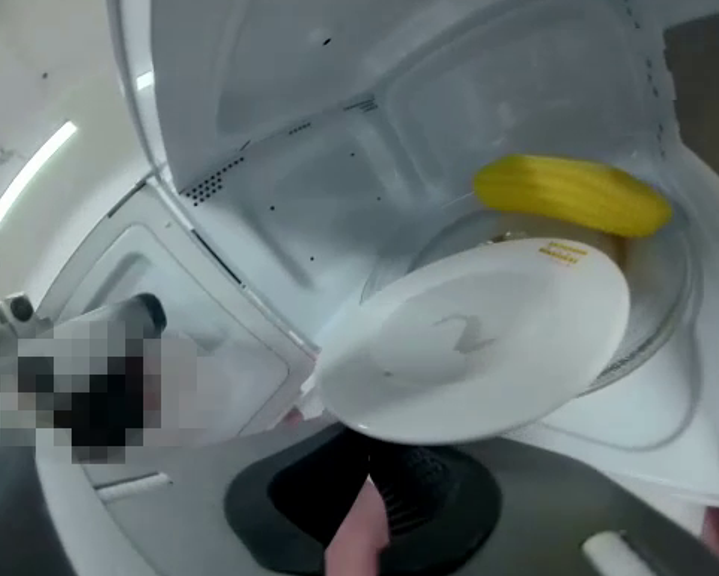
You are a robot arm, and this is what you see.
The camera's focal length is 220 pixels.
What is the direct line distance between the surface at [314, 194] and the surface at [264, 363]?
Estimated: 17.7 cm.
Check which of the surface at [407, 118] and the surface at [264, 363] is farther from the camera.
It would be the surface at [407, 118].
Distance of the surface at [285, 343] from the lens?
Depth: 21.3 cm.
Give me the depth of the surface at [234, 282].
The camera is 18.4 cm from the surface at [234, 282].
